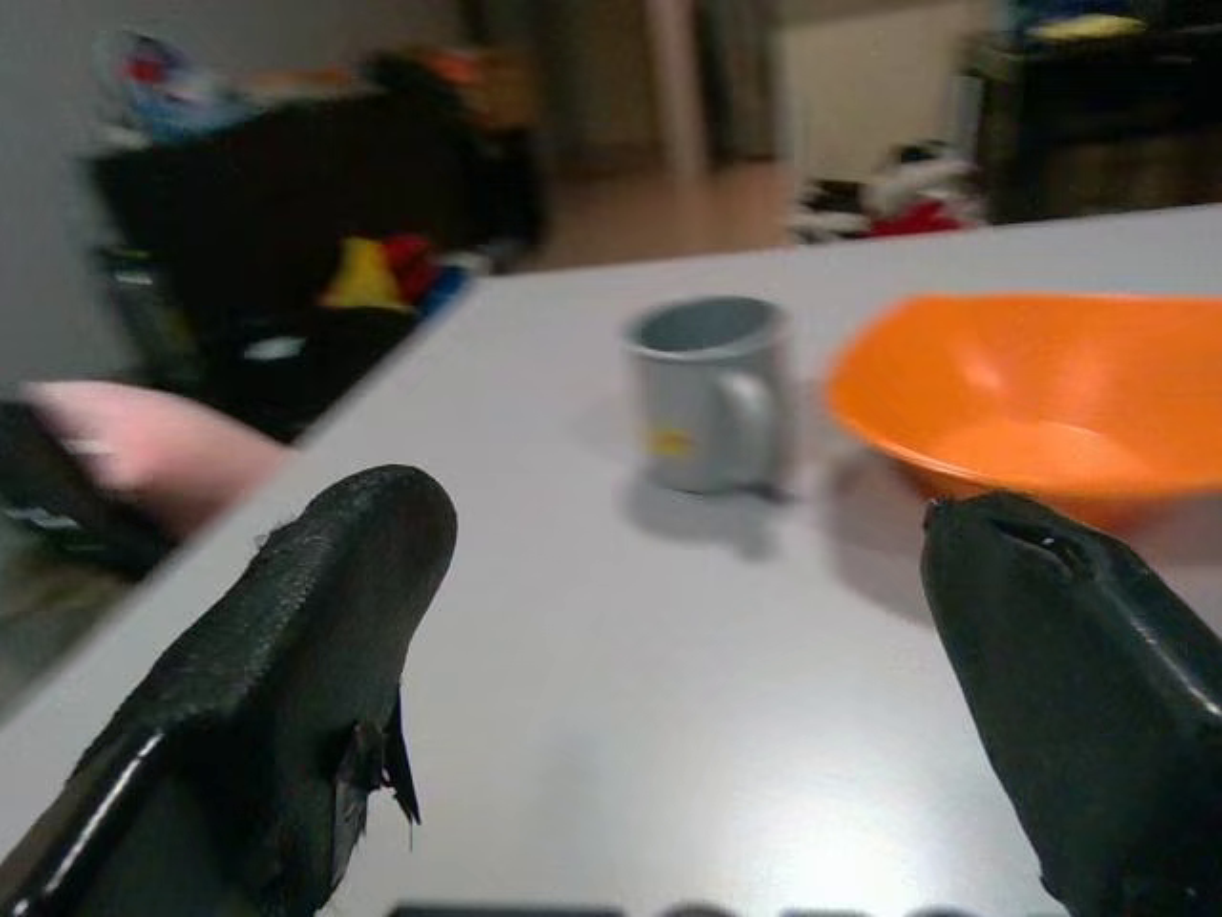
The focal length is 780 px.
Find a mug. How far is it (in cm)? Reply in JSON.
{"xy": [711, 394], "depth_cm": 36.0}
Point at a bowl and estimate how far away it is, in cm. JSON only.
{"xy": [1043, 394], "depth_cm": 39.4}
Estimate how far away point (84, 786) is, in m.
0.06
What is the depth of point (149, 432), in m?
0.73
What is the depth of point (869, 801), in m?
0.24
